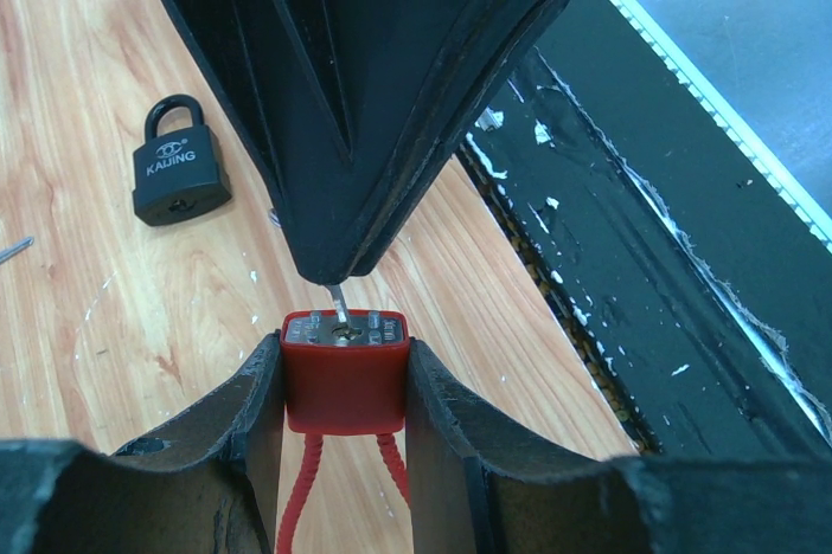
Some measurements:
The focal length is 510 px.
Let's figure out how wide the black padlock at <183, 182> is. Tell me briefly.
Maybe 2.1 inches.
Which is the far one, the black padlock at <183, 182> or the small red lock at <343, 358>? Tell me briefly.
Looks like the black padlock.
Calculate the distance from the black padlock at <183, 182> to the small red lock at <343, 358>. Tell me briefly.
Close to 8.3 inches.
